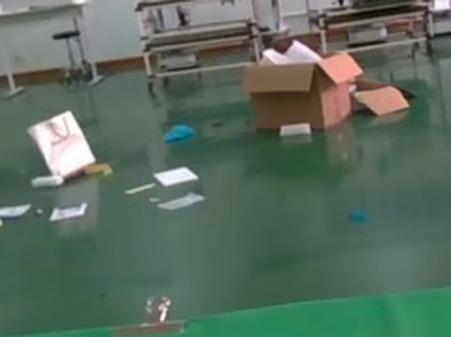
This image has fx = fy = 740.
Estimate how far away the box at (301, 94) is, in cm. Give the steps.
Real span ≈ 58.8 cm
Edges: (251, 101), (349, 89)
Apparent span = sqrt((349 - 251)^2 + (101 - 89)^2) = 99 px
Depth = focal length * real span / apparent span = 740 * 58.8 / 99 = 439.5 cm
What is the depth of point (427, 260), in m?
2.82
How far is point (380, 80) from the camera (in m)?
5.78
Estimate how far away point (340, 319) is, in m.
0.73
